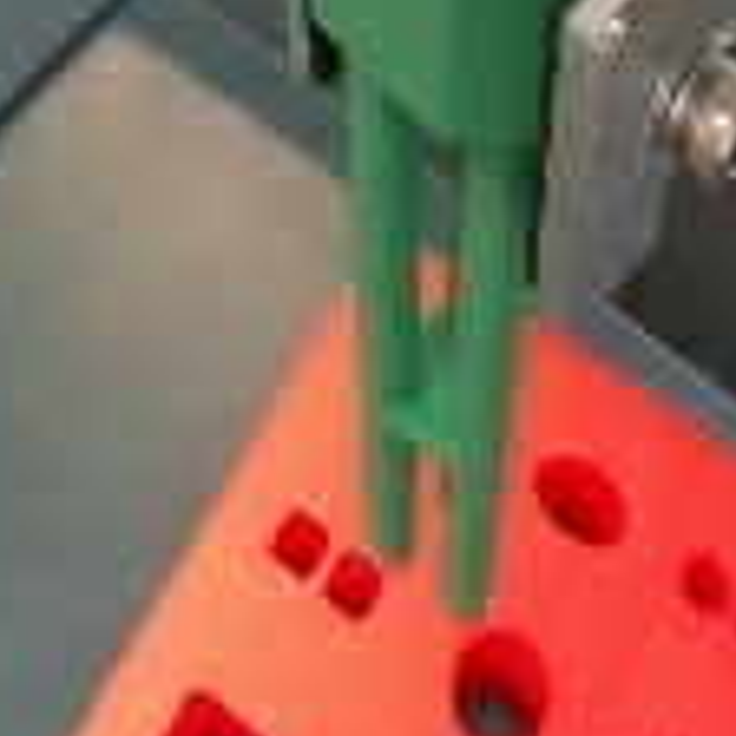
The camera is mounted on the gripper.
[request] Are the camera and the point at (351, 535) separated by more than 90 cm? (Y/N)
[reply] N
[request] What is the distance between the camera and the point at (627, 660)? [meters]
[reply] 0.380 m
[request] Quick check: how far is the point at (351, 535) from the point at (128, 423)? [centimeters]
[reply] 13.3 cm
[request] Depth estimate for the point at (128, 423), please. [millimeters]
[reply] 479 mm
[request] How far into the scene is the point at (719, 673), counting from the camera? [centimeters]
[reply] 37.8 cm
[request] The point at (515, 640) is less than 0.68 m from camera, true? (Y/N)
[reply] Y
